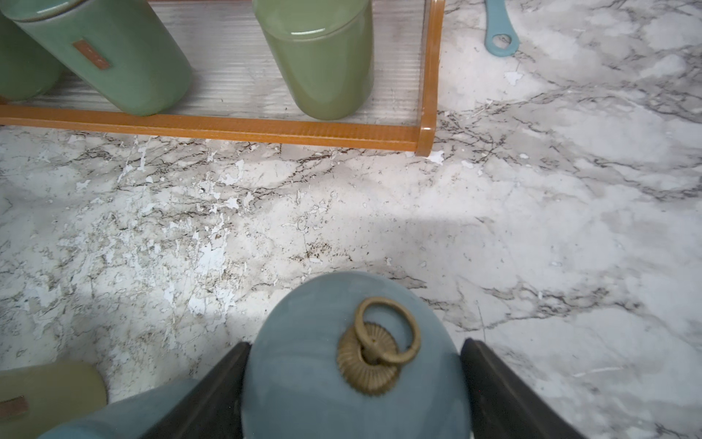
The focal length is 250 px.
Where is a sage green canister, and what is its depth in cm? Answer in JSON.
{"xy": [318, 34], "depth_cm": 14.1}
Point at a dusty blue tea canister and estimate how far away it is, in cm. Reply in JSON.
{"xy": [354, 371], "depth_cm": 7.0}
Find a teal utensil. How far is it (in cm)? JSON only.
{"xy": [498, 19], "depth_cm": 24.8}
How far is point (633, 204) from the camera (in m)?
0.186
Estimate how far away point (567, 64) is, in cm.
22.6
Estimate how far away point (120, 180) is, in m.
0.240
